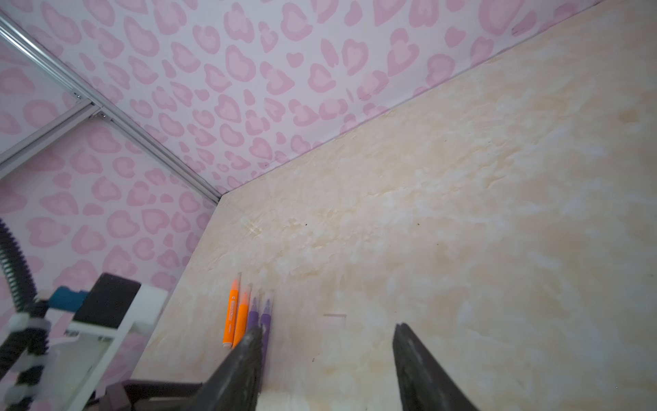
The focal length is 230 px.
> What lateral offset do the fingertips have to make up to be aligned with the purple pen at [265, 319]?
Left 9.7 cm
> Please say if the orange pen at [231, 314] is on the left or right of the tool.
Left
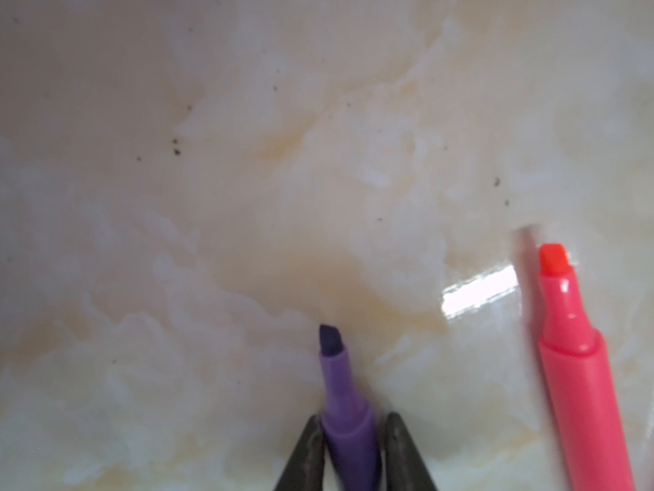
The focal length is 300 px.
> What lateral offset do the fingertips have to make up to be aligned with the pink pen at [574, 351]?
Right 5.4 cm
